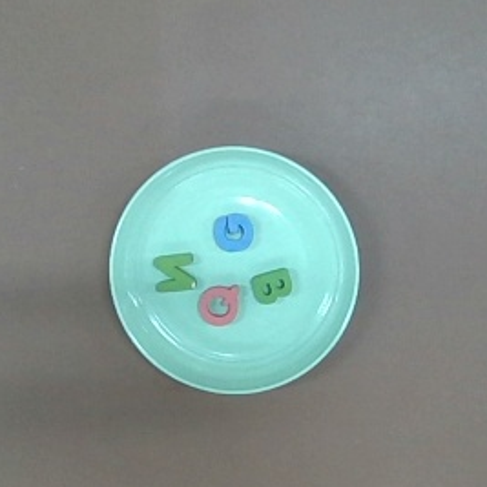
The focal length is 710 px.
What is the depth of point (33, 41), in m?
0.560
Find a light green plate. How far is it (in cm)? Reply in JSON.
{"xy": [236, 256], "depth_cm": 58.2}
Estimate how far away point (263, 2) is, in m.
0.552
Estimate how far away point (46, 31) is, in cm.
55.9
